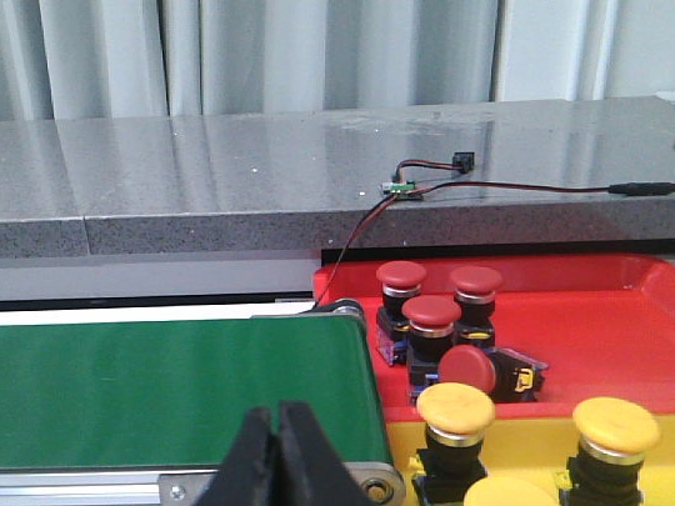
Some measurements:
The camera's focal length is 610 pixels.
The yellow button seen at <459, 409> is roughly 3.7 cm across.
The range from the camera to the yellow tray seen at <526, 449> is 37.6 cm.
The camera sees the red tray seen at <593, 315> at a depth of 55.3 cm.
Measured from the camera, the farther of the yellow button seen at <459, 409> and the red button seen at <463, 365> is the red button.
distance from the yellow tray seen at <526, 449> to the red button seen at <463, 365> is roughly 6.1 cm
